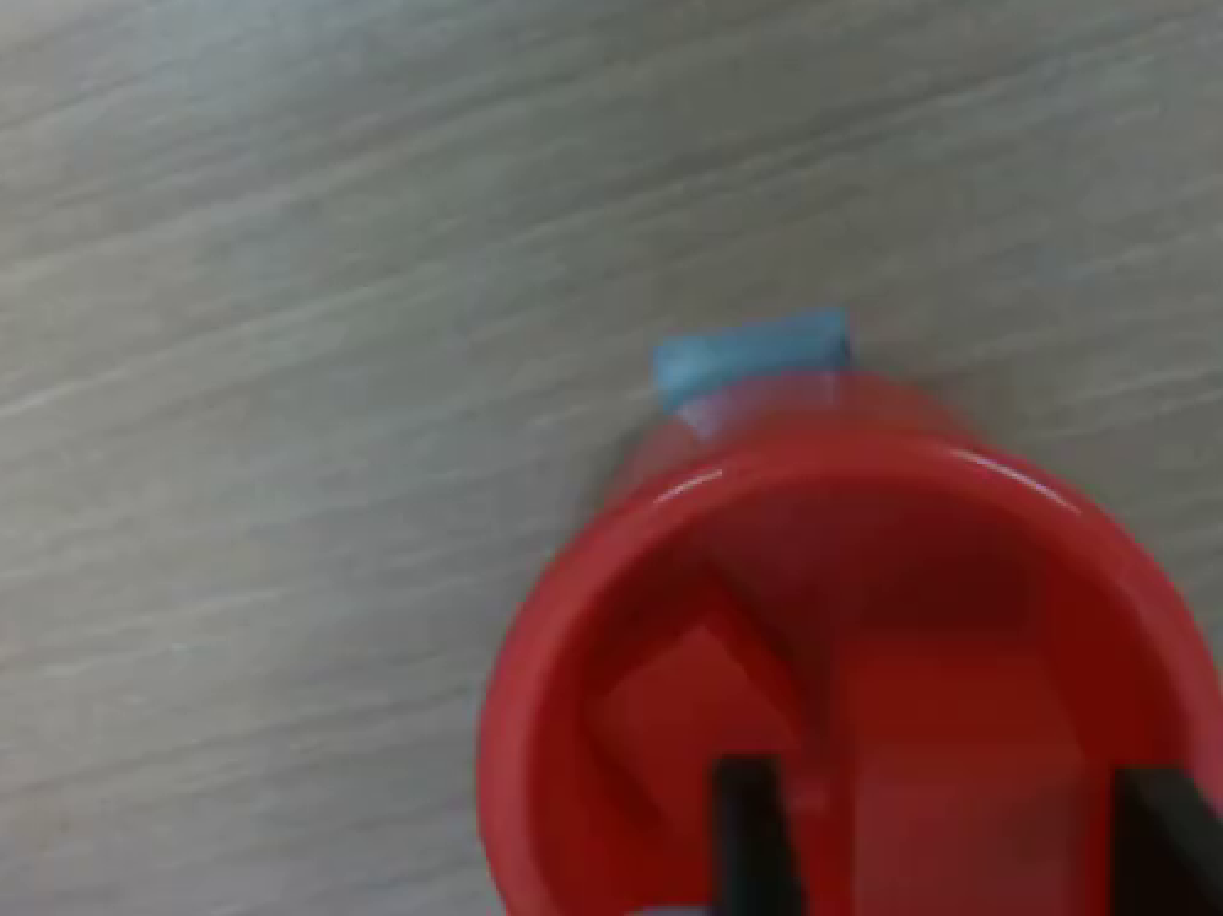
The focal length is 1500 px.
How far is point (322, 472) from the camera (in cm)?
26.2
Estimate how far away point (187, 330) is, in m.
0.258
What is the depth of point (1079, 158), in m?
0.248
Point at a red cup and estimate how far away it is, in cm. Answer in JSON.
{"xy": [816, 578], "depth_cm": 25.3}
